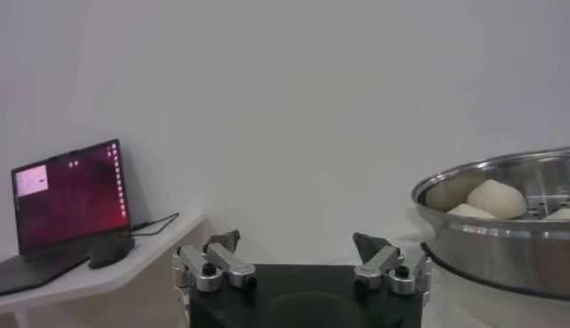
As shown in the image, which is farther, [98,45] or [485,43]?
[98,45]

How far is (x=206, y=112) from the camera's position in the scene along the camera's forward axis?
75.1 centimetres

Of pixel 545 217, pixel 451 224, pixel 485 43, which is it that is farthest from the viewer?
pixel 485 43

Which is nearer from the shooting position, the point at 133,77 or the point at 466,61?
the point at 466,61

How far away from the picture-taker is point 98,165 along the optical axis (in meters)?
0.768

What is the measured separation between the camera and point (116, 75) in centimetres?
77.6

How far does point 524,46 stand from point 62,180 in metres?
1.162

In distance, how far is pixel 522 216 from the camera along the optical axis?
16.71 inches

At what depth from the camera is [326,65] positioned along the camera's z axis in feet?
2.275

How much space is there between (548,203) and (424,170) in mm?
264

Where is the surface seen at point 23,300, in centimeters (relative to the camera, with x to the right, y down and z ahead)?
(-43.7, 22.5, 48.4)

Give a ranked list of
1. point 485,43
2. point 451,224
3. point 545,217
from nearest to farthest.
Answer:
point 451,224, point 545,217, point 485,43

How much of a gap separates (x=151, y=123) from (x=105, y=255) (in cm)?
36.7

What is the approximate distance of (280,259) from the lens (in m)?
0.769

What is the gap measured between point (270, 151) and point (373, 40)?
356 millimetres

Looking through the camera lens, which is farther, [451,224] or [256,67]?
[256,67]

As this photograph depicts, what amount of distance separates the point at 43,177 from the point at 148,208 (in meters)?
0.304

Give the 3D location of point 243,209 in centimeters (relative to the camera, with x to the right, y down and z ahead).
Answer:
(-11.2, 11.4, 76.7)

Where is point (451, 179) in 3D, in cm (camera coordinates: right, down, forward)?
(26.8, 2.3, 47.4)

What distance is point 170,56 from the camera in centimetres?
74.9

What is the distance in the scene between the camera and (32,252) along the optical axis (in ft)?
2.507

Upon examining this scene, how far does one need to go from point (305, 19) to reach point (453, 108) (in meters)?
0.399

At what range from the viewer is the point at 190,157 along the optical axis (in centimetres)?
77.2
